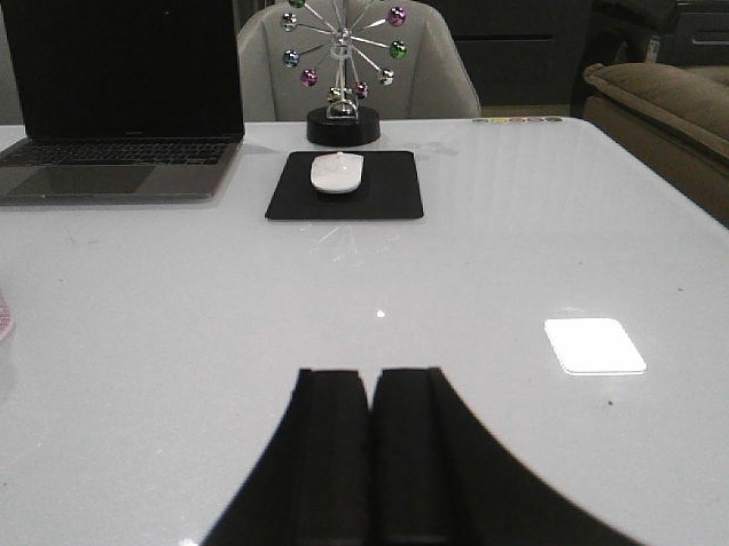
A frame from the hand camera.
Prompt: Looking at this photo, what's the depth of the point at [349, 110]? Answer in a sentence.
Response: It's 77.7cm away.

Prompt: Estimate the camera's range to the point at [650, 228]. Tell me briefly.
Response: Looks like 54.8cm.

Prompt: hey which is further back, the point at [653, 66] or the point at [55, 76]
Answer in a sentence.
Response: The point at [653, 66] is farther.

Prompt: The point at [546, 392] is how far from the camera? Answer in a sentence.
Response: The point at [546, 392] sits about 35.8cm away.

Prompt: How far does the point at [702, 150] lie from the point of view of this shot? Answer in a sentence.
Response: It's roughly 113.9cm from the lens.

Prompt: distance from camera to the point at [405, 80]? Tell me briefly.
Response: 98.6cm.

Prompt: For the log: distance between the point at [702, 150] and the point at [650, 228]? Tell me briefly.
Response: Looks like 74.3cm.

